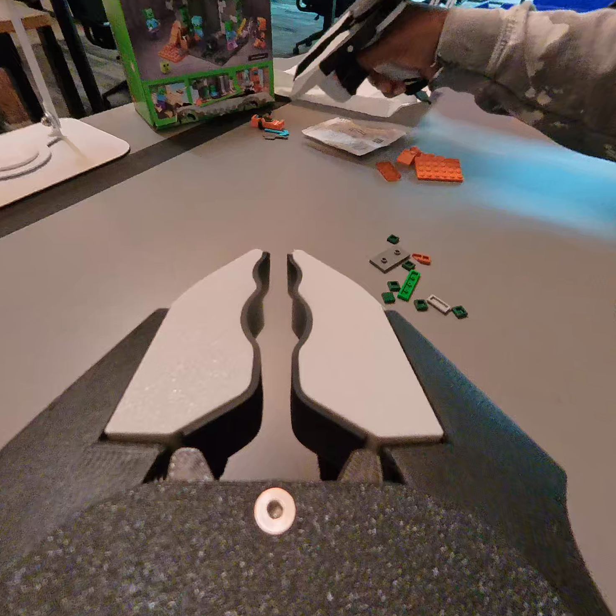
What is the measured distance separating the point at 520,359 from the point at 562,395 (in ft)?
0.09

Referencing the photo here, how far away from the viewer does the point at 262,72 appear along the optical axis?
1.484ft

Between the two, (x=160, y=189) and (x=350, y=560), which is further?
(x=160, y=189)

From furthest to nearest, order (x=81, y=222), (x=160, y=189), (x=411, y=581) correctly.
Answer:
(x=160, y=189) > (x=81, y=222) > (x=411, y=581)

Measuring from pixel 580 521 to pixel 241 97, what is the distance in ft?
1.75

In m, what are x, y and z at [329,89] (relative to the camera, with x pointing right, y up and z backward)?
(0.024, 0.251, -0.368)

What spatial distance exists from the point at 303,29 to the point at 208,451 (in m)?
5.05

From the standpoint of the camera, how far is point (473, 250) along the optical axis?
299 mm

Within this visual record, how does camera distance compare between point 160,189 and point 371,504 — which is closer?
point 371,504

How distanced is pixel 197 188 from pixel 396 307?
236mm

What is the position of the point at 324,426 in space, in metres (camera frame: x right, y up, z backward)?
(0.003, -0.024, -0.071)

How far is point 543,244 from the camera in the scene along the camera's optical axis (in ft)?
1.02

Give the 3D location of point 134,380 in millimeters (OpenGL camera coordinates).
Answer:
(-38, -15, -72)

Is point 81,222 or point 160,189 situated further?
point 160,189

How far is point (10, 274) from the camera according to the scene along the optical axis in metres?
0.25

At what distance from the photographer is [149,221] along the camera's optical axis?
299 millimetres

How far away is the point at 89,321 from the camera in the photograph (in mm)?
226

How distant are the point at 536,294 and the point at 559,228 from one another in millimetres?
103

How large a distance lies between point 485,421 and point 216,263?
0.23 meters

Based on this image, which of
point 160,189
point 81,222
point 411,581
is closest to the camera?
point 411,581

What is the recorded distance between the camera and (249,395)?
0.235ft

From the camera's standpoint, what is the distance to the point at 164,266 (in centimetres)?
26.4

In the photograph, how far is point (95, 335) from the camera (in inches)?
8.64
